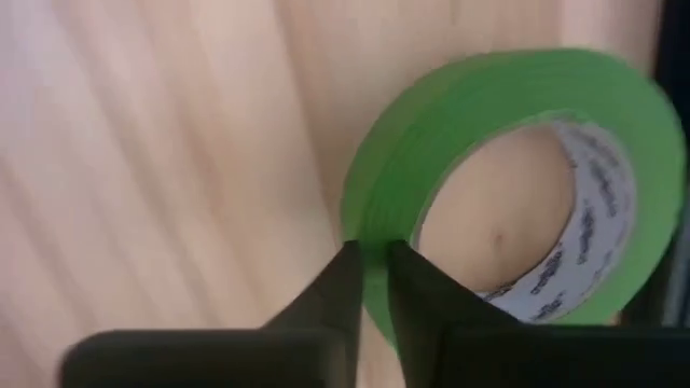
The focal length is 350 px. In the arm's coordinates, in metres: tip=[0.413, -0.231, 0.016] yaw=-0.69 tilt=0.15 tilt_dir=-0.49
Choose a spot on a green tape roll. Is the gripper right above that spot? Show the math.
Green tape roll: at (453, 108)
Where the gripper would land: (361, 226)
Error right in the picture: about 0.017 m
Error up in the picture: about 0.045 m
Picture right, in the arm's axes = (cos(yaw), sin(yaw)) = (cos(-0.69), sin(-0.69)) = (0.771, -0.637)
Picture up, in the arm's axes = (-sin(yaw), cos(yaw)) = (0.637, 0.771)
Move = error right * picture right + error up * picture up = 0.017 * (0.771, -0.637) + 0.045 * (0.637, 0.771) = (0.042, 0.024) m
New position = tip + move = (0.413, -0.231) + (0.042, 0.024) = (0.455, -0.207) m
Distance to move = sqrt(0.042^2 + 0.024^2) = 0.048 m
Lined up (within 0.02 m)? 0.048 >= 0.02, so no
